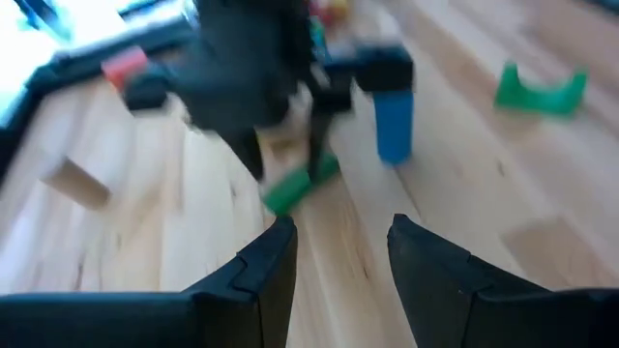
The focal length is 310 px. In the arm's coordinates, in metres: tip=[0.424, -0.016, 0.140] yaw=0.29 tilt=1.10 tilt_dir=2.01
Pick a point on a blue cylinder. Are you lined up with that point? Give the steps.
Blue cylinder: pixel (390, 129)
Where the gripper would land if lowered vertically: (383, 333)
Error right in the picture ≈ 0.030 m
Error up in the picture ≈ 0.132 m
Picture right, in the arm's axes = (cos(yaw), sin(yaw)) = (cos(0.29), sin(0.29)) = (0.958, 0.286)
Picture up, in the arm's axes = (-sin(yaw), cos(yaw)) = (-0.286, 0.958)
Move = error right · picture right + error up · picture up = 0.030 · (0.958, 0.286) + 0.132 · (-0.286, 0.958) = (-0.009, 0.135) m
New position = tip + move = (0.424, -0.016) + (-0.009, 0.135) = (0.415, 0.119) m
Distance to move = √((-0.009)² + 0.135²) = 0.135 m
Lined up (within 0.02 m)? 0.135 ≥ 0.02, so no
